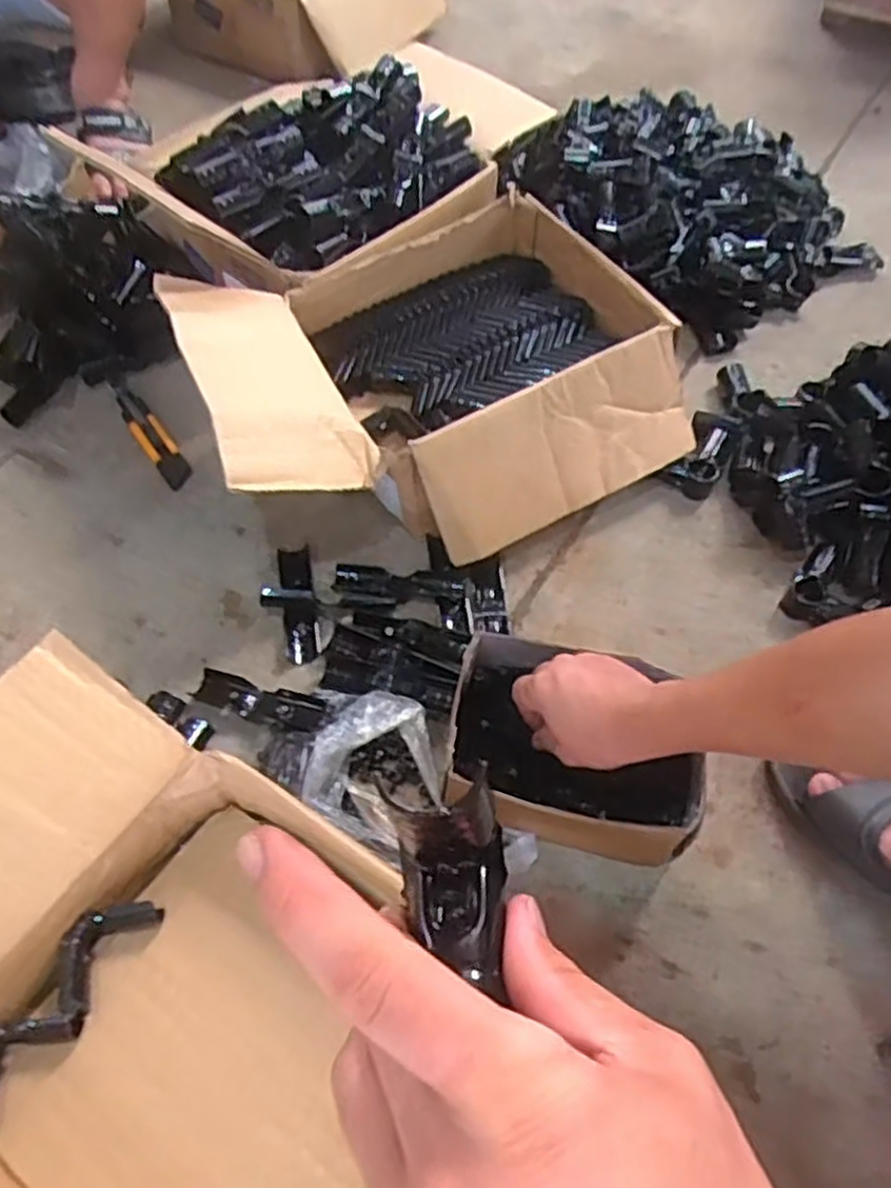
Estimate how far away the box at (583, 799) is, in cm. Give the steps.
Endpoints: (450, 717), (705, 791)
Physical span ~ 22.1 cm
Apparent span = sqrt((705 - 450)**2 + (791 - 717)**2) = 266 px
Focal length ~ 800 px
Distance from the camera = focal length * physical span / apparent span = 800 * 22.1 / 266 = 66.5 cm
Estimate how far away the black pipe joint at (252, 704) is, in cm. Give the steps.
Endpoints: (198, 687), (323, 720)
Physical span ~ 11.6 cm
Apparent span = sqrt((323 - 198)**2 + (720 - 687)**2) = 129 px
Distance from the camera = focal length * physical span / apparent span = 800 * 11.6 / 129 = 71.9 cm
